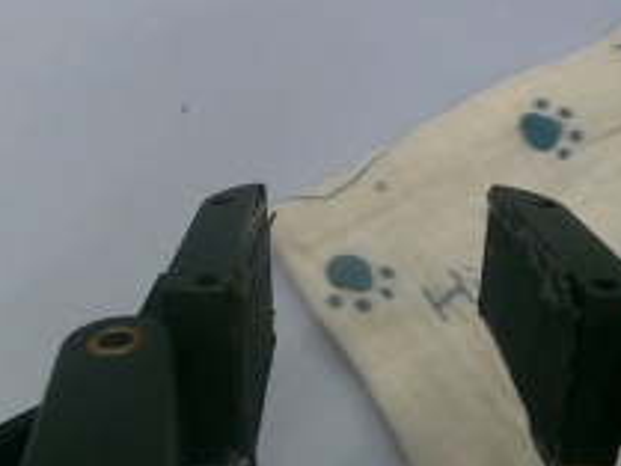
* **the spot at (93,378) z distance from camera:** 0.07 meters
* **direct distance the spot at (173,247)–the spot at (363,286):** 0.05 meters
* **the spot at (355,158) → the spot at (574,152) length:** 0.06 meters
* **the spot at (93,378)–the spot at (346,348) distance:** 0.09 meters
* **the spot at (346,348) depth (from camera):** 0.15 meters
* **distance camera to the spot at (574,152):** 0.17 meters
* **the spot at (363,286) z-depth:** 0.16 meters
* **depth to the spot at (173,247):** 0.16 meters
